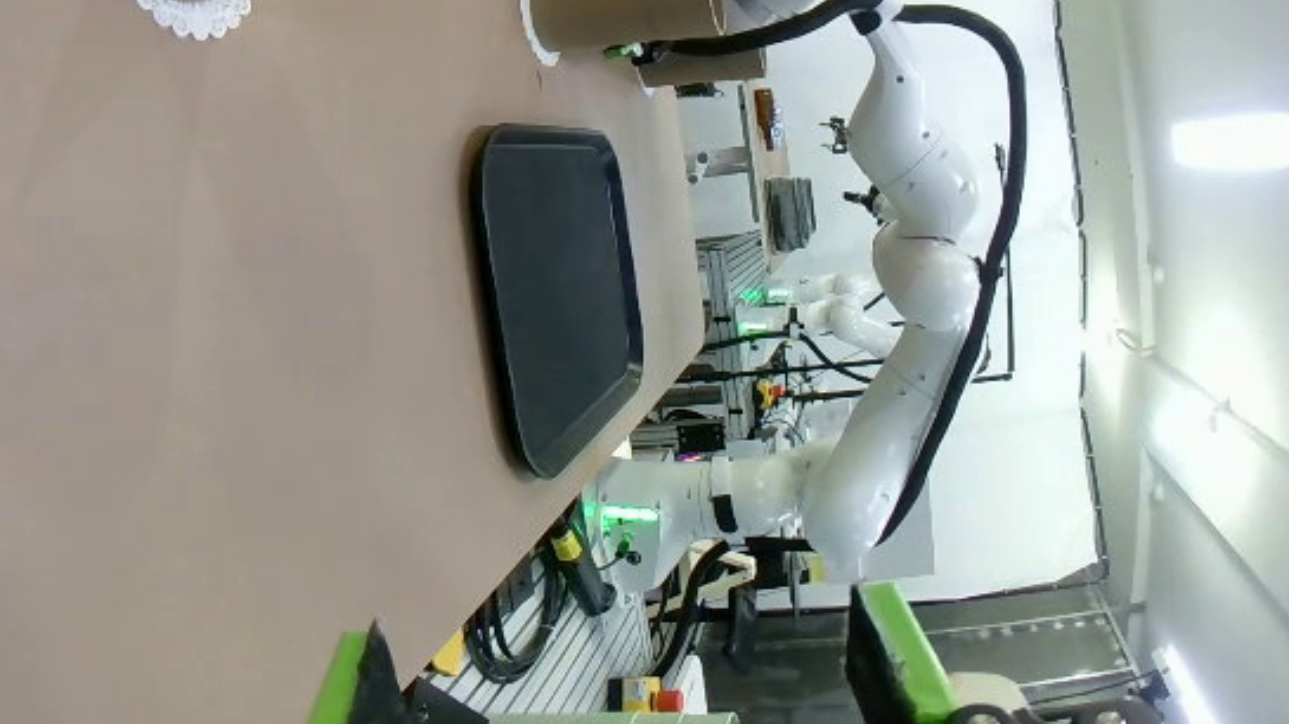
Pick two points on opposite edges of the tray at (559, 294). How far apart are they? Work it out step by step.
True span ≈ 28.0 cm
Opposite edges: (536, 127), (580, 453)
Span in the image = √((580 − 536)² + (453 − 127)²) = 329 px
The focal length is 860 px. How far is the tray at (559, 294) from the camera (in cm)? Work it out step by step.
Distance = focal length × true span / span in the image = 860 × 28.0 / 329 = 73.2 cm
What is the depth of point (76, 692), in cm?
23.2
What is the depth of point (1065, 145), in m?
3.50
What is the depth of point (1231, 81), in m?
2.55
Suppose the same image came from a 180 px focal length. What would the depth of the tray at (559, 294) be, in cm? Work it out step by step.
Distance = focal length × true span / span in the image = 180 × 28.0 / 329 = 15.3 cm
